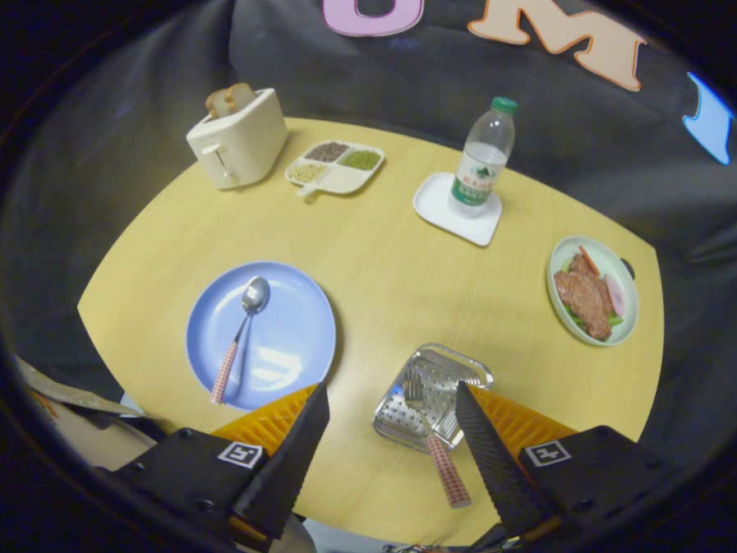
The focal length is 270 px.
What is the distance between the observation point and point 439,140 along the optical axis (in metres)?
0.565

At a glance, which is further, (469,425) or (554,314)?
(554,314)

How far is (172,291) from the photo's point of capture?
371 mm

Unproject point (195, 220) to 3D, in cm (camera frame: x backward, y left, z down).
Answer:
(-44.5, 34.7, -12.8)

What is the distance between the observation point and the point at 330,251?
393 millimetres

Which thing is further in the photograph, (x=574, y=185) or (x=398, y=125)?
(x=398, y=125)

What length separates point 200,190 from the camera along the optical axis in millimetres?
492

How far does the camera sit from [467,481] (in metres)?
0.218

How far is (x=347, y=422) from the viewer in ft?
0.892

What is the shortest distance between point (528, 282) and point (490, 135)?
0.249 meters

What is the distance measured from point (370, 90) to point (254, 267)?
1.814 feet

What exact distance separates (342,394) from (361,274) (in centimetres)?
18.3

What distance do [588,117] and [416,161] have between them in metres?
0.393

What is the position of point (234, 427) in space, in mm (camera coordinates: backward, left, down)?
(-86, 60, 72)

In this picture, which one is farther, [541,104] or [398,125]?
[398,125]

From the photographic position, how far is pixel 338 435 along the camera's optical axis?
10.39 inches

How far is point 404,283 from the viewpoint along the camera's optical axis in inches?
14.27
